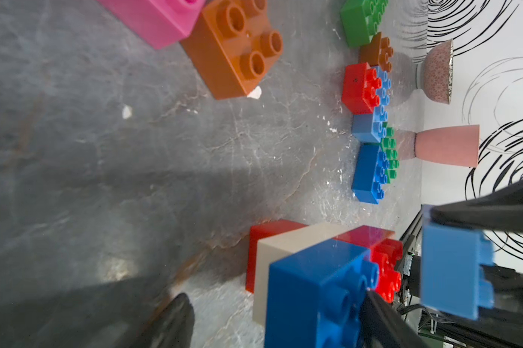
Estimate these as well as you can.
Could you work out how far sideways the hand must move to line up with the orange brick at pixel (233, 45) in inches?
Left 0.6 in.
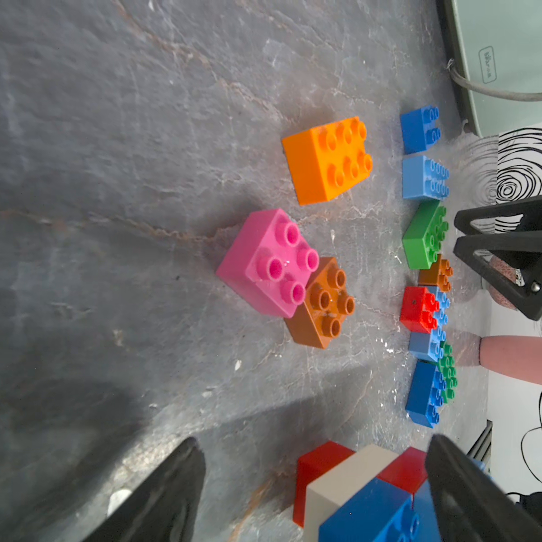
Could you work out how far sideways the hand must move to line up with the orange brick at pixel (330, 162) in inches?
Right 0.3 in.
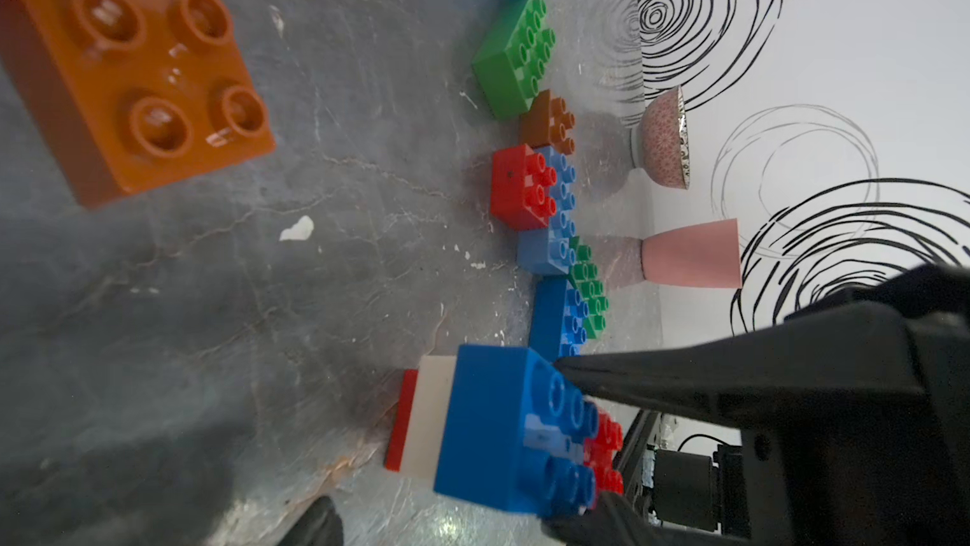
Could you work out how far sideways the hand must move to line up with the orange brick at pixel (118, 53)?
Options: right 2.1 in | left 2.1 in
left 2.1 in
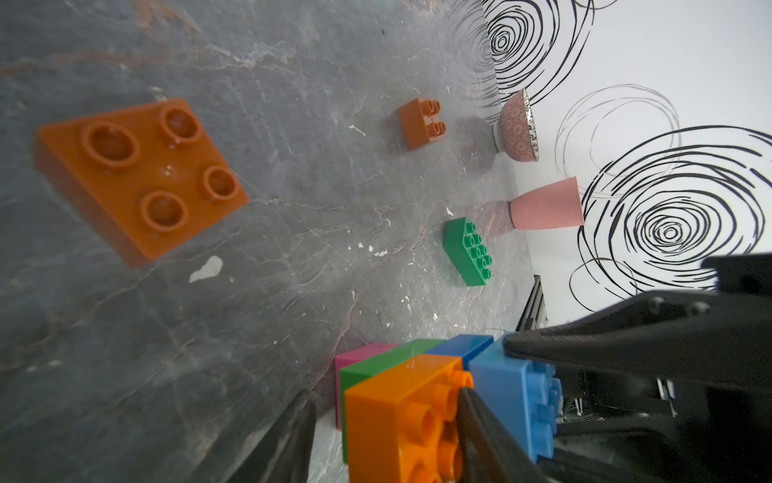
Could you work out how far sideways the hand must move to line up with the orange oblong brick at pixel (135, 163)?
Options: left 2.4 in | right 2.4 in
left 2.4 in
